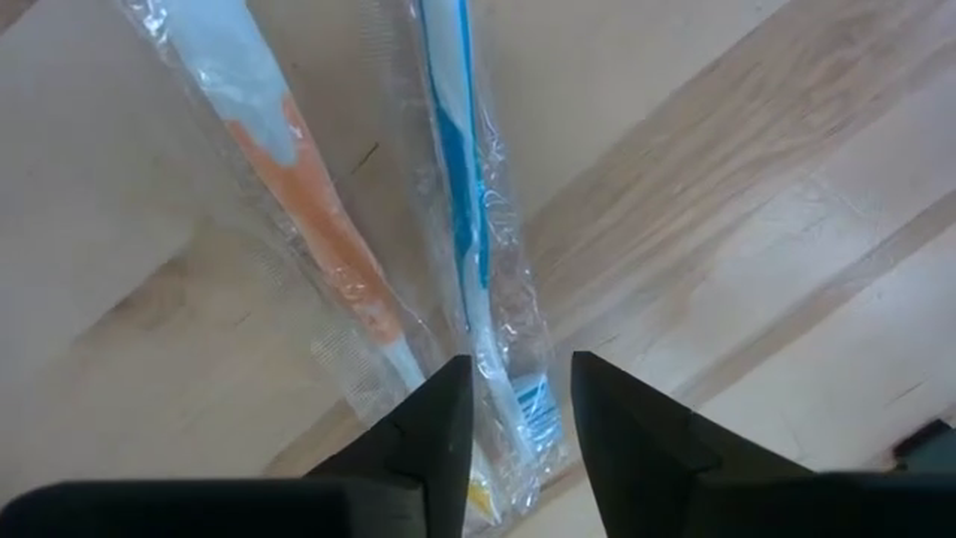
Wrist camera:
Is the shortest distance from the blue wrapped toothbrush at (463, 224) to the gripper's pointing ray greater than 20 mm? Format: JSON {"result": true}
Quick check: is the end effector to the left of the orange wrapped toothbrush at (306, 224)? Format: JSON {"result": false}
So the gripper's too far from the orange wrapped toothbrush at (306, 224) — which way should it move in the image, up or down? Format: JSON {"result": "up"}
